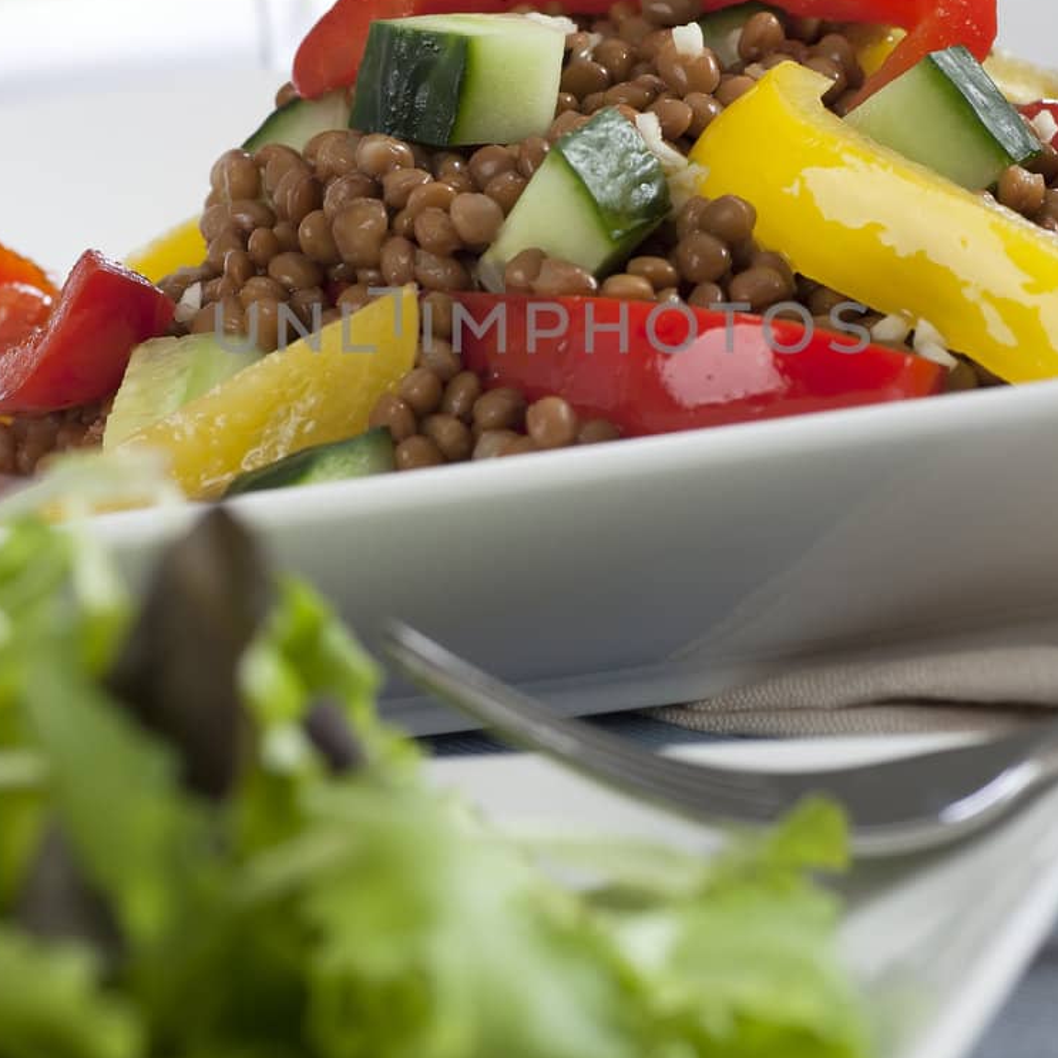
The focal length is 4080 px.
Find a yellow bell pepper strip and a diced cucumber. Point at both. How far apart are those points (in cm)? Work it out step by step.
Yellow bell pepper strip: pixel (939, 247), depth ≈ 41.8 cm
Diced cucumber: pixel (459, 80), depth ≈ 44.3 cm
Offset in the image plane ≈ 5.3 cm
Depth offset = 44.3 - 41.8 = 2.5 cm
Total distance = sqrt(offset in the image plane^2 + depth offset^2) = sqrt(5.3^2 + 2.5^2) = 5.9 cm
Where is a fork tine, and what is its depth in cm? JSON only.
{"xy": [588, 741], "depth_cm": 33.9}
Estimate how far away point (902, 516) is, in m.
0.38
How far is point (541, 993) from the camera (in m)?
0.29
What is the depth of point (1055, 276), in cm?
41.3
